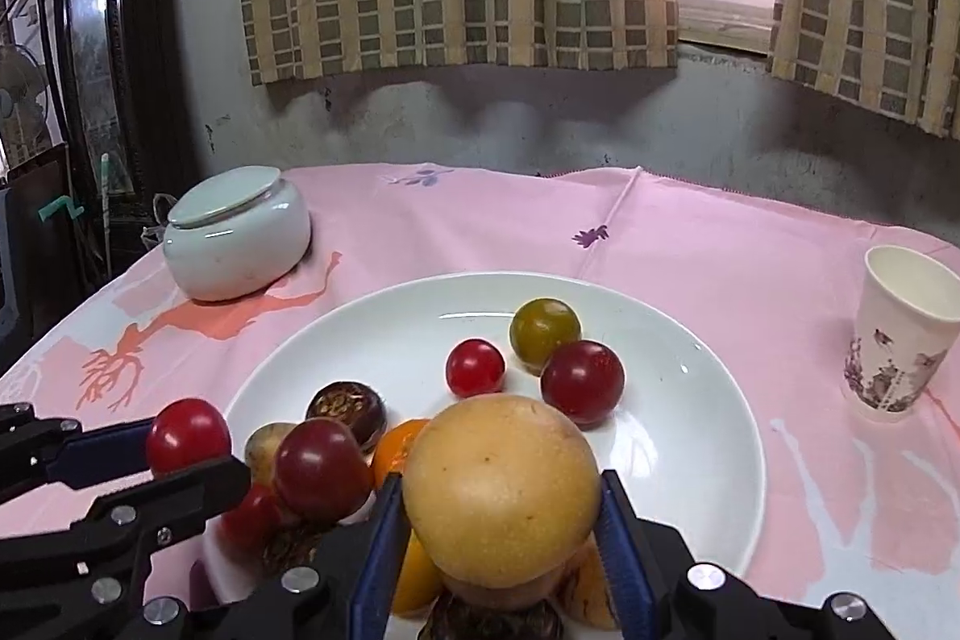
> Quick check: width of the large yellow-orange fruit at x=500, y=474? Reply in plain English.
The large yellow-orange fruit at x=500, y=474 is approximately 1.7 inches in width.
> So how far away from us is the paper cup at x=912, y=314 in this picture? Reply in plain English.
The depth of the paper cup at x=912, y=314 is 7.0 inches.
